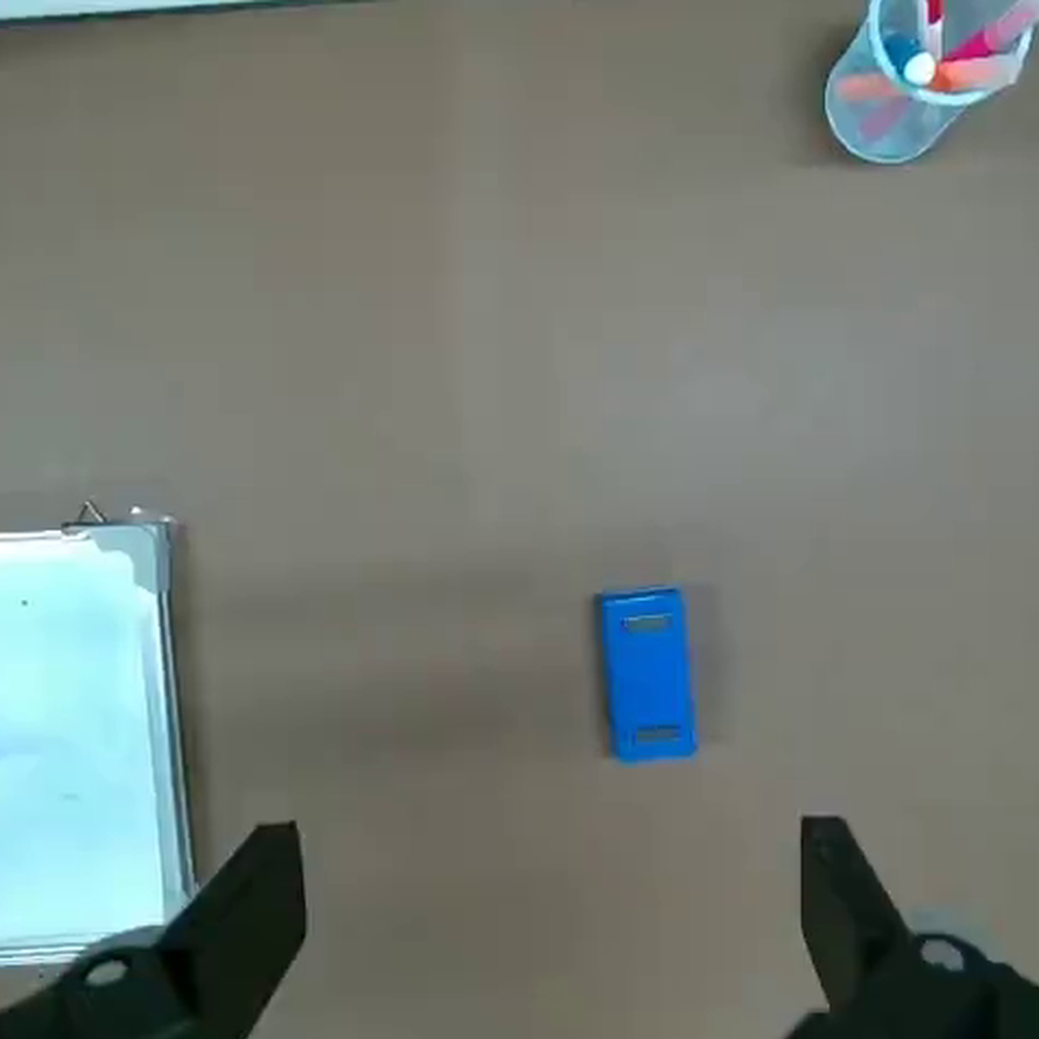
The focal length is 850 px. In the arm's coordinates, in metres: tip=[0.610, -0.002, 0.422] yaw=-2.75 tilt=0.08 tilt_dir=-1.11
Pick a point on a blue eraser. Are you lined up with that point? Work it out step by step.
Blue eraser: pixel (638, 620)
Where the gripper would land: (598, 585)
Gap right in the picture ≈ 0.026 m
Gap up in the picture ≈ -0.019 m
Picture right, in the arm's axes = (cos(yaw), sin(yaw)) = (cos(-2.75), sin(-2.75)) = (-0.924, -0.382)
Picture up, in the arm's axes = (-sin(yaw), cos(yaw)) = (0.382, -0.924)
Move = gap right · picture right + gap up · picture up = 0.026 · (-0.924, -0.382) + (-0.019) · (0.382, -0.924) = (-0.031, 0.008) m
Goal = tip + move = (0.610, -0.002) + (-0.031, 0.008) = (0.579, 0.006) m
Distance to move = √((-0.031)² + 0.008²) = 0.032 m
Lined up (within 0.02 m)? 0.032 ≥ 0.02, so no
